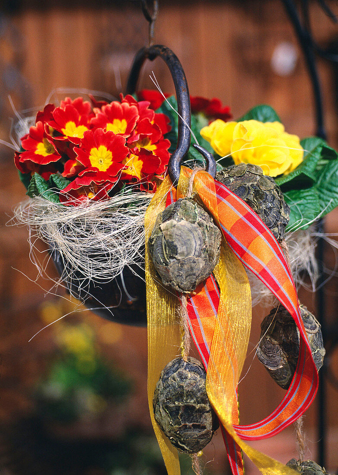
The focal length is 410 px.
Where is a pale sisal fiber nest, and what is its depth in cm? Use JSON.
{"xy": [124, 239], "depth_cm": 25.5}
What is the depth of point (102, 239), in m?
0.25
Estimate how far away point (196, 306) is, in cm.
22.5
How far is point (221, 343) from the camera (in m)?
0.22
